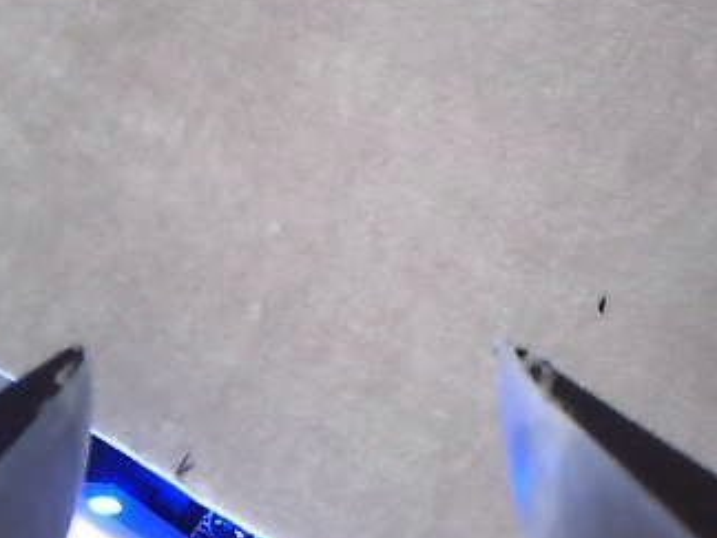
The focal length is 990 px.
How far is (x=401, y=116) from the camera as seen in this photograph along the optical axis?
15.00 inches

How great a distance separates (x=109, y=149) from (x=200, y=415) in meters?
0.11

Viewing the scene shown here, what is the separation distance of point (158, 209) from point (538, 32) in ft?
0.54

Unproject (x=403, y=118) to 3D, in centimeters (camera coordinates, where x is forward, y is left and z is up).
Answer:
(38.1, -1.8, 5.8)

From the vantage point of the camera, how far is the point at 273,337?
0.38 meters

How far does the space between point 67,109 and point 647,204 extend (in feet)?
0.76

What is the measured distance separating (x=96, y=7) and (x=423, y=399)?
21.0 cm

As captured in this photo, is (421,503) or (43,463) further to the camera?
(421,503)

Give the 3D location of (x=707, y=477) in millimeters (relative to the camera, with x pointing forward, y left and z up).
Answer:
(102, -34, -20)

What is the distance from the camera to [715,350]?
13.88 inches

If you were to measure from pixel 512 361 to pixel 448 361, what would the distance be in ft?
0.74

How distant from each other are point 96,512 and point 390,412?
0.384 ft

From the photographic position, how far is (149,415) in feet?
1.25

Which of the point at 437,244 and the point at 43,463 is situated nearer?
the point at 43,463

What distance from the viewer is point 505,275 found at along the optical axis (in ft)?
1.20

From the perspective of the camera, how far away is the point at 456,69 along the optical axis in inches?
14.96

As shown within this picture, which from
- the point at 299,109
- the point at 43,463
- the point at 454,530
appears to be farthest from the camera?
the point at 299,109

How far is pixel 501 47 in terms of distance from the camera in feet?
1.24

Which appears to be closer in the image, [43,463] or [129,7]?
[43,463]

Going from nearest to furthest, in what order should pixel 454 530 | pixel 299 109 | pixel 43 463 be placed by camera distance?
pixel 43 463 < pixel 454 530 < pixel 299 109

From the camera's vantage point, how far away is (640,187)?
0.36 meters

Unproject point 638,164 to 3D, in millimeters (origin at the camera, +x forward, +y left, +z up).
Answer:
(365, -101, 38)

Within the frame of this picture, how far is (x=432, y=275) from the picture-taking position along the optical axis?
0.37 meters
